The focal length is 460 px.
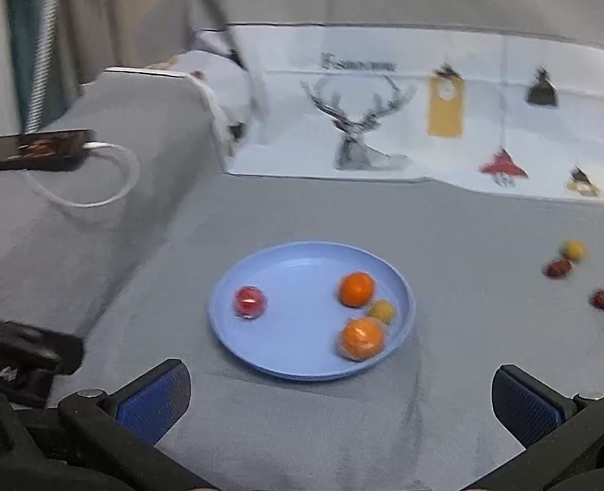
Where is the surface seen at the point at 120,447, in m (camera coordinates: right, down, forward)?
(-0.032, 0.034, 0.071)

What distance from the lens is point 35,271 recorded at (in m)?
0.392

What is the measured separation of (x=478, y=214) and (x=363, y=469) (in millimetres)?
409

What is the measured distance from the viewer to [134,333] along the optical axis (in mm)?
463

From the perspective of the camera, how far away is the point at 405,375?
39.5cm

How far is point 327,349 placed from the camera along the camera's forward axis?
1.403ft

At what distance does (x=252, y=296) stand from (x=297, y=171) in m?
0.335

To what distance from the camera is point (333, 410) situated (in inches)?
14.68

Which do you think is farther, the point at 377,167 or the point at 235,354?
the point at 377,167

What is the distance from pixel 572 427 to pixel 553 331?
40.9cm

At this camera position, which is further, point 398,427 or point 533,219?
point 533,219

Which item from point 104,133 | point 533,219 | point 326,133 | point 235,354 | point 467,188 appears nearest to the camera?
point 235,354

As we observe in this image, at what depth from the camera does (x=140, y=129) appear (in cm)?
56.1

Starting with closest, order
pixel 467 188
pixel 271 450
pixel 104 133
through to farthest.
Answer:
pixel 271 450, pixel 104 133, pixel 467 188

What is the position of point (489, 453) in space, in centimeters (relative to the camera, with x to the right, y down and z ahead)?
(14.5, 16.3, 31.8)

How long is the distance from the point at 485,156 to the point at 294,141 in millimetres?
324

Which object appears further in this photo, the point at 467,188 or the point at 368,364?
the point at 467,188

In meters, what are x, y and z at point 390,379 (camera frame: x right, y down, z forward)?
(0.077, 0.117, 0.394)

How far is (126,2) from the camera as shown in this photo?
41.97 inches

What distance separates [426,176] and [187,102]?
381mm

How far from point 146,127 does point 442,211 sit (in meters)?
0.413

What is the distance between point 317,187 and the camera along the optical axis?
2.305ft

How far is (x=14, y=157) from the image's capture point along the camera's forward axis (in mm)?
442
